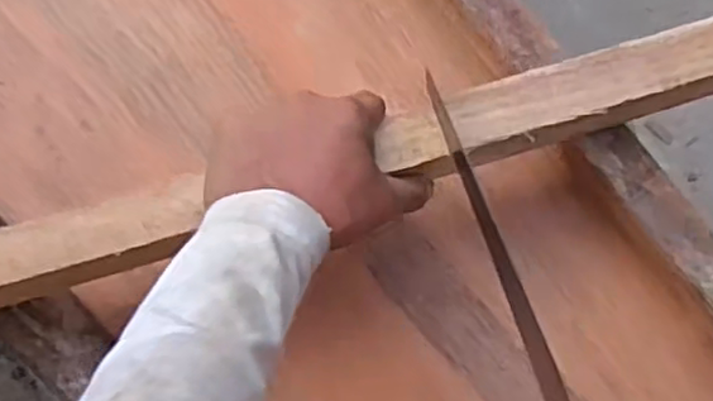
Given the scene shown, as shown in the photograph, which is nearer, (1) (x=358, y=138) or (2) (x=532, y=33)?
(1) (x=358, y=138)

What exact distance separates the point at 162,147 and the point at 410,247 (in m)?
0.192

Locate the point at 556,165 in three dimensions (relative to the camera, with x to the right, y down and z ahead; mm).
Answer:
(151, -26, 596)

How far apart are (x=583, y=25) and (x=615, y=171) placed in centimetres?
62.1

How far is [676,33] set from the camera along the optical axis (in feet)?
1.623

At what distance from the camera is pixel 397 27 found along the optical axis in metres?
0.597

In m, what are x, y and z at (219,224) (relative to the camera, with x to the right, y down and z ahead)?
(-0.070, 0.013, 0.413)

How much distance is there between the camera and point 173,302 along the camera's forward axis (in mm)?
370

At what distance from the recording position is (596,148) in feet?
1.803

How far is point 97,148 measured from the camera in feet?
1.902

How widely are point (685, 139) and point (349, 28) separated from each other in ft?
2.267

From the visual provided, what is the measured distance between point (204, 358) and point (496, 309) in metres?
0.309

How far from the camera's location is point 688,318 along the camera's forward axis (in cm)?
59.4

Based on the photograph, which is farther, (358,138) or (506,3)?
(506,3)

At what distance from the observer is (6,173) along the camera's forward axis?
1.896ft

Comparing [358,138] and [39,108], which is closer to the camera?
[358,138]

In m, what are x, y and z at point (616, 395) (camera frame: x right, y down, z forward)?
(0.202, 0.151, 0.598)

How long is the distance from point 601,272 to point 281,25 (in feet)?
0.986

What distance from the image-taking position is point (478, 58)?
58.6 centimetres

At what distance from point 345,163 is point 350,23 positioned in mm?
186

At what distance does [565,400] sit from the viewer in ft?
1.960
